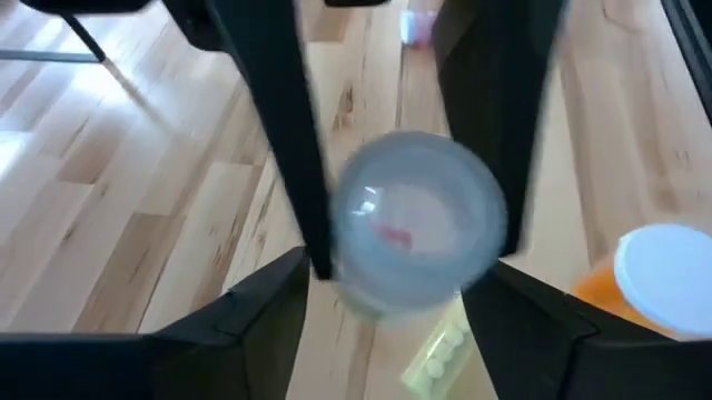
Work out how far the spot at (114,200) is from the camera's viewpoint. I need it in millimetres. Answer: about 268 millimetres
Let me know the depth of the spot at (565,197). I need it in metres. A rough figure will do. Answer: about 0.24 metres
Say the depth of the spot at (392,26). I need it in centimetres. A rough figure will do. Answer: about 34 centimetres
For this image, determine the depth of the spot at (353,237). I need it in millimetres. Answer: about 77 millimetres
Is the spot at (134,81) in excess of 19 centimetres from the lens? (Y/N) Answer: Y
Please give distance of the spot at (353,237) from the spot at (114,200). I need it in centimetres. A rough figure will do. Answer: about 26 centimetres
